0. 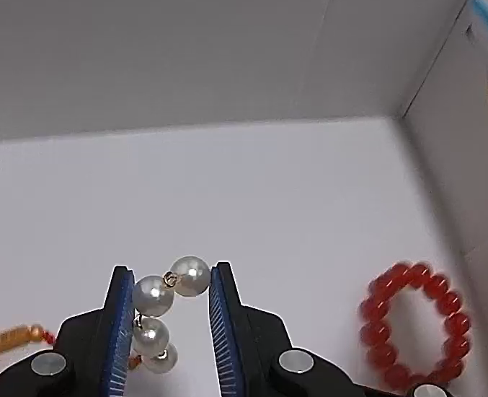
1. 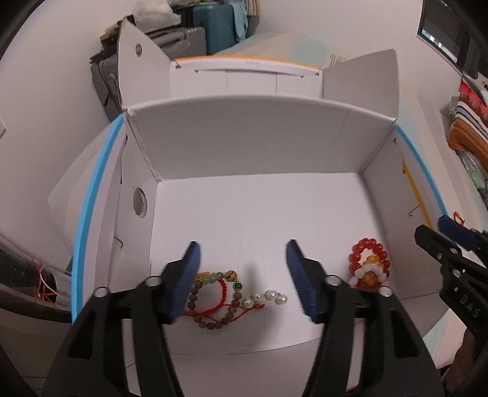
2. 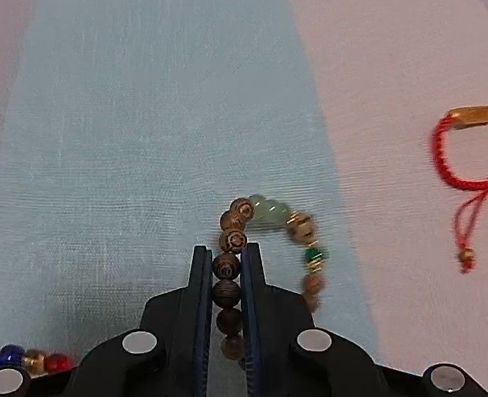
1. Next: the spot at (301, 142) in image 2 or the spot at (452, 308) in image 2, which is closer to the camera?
The spot at (452, 308) in image 2 is closer to the camera.
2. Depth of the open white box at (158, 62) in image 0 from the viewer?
227mm or so.
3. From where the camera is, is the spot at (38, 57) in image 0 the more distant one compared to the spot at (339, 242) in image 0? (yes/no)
No.
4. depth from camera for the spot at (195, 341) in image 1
152mm.
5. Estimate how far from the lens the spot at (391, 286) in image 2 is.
Estimated at 162mm.
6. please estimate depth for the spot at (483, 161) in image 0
The spot at (483, 161) in image 0 sits about 240mm away.
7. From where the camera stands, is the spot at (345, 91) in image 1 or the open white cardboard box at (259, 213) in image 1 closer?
The open white cardboard box at (259, 213) in image 1, I think.
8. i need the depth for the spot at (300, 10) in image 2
It's about 222mm away.
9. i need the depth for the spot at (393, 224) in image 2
I'd say 173mm.
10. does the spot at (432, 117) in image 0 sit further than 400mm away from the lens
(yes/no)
No.
